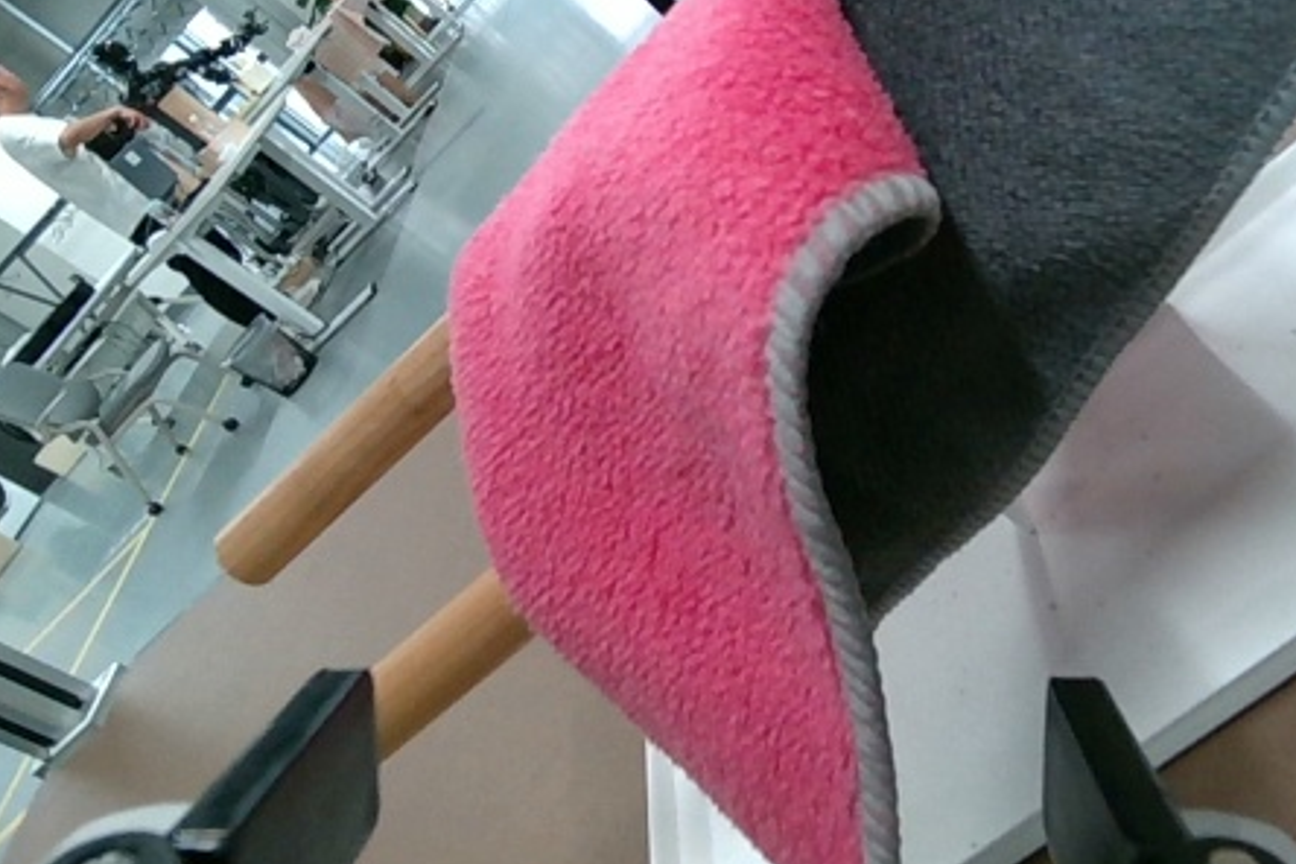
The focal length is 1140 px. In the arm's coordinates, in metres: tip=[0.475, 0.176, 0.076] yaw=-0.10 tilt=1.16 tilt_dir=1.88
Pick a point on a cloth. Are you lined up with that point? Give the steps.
Cloth: at (716, 319)
Where the gripper would land if lowered straight down: (714, 697)
Error right in the picture ≈ 0.041 m
Error up in the picture ≈ 0.016 m
Picture right, in the arm's axes = (cos(yaw), sin(yaw)) = (cos(-0.10), sin(-0.10)) = (0.995, -0.100)
Picture up, in the arm's axes = (-sin(yaw), cos(yaw)) = (0.100, 0.995)
Move = error right × picture right + error up × picture up = 0.041 × (0.995, -0.100) + 0.016 × (0.100, 0.995) = (0.042, 0.012) m
Goal = tip + move = (0.475, 0.176) + (0.042, 0.012) = (0.517, 0.188) m
Distance to move = √(0.042² + 0.012²) = 0.044 m
Lined up (within 0.02 m)? 0.044 ≥ 0.02, so no
